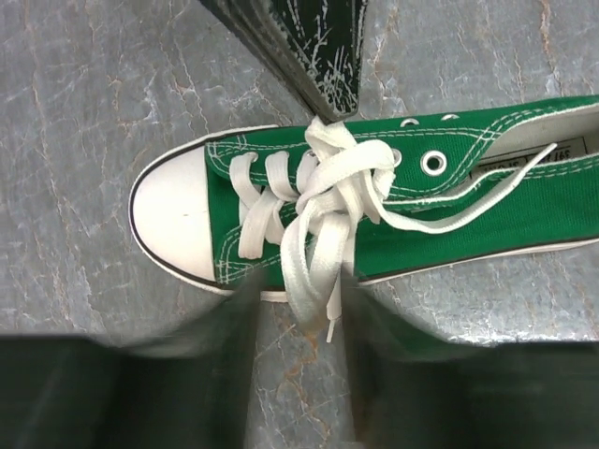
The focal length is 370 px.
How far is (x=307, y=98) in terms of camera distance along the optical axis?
4.32 inches

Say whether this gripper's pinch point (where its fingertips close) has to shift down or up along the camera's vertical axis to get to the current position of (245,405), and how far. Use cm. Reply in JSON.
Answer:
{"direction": "down", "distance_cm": 3.5}

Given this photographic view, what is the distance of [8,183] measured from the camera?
26.7 cm

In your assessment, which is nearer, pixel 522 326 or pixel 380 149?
pixel 380 149

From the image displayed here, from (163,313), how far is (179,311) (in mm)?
12

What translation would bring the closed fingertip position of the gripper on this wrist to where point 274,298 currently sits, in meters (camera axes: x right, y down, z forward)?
(-0.014, 0.020, 0.047)

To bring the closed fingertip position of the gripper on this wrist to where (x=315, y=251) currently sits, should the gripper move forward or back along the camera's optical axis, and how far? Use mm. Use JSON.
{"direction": "back", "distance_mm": 21}

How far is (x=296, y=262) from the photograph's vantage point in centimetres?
12.2

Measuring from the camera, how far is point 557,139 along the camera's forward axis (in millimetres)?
169

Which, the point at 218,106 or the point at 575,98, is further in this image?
the point at 218,106

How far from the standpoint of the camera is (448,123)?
0.470 feet

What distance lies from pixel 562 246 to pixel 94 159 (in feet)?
0.917

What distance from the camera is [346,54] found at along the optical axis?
104mm

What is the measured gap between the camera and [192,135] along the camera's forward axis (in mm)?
234

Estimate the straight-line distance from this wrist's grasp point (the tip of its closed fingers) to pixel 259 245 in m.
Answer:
0.027

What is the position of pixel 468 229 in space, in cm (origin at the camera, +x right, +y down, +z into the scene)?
(7.1, 0.2, 15.8)

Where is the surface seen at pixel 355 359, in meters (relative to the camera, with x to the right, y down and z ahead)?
(0.015, 0.039, 0.106)

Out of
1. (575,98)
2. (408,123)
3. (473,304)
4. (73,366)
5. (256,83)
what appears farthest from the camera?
(256,83)

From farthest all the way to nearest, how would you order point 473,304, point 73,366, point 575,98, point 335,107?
point 473,304 → point 575,98 → point 335,107 → point 73,366

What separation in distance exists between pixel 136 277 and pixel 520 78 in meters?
0.254

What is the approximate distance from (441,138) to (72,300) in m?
0.251

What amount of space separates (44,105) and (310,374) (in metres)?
0.265

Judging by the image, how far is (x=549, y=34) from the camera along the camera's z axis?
18.9 centimetres

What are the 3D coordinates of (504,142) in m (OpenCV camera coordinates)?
(0.094, -0.040, 0.172)

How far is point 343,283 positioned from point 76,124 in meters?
0.234

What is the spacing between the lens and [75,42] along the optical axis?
26.1 cm

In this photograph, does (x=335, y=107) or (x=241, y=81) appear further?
(x=241, y=81)
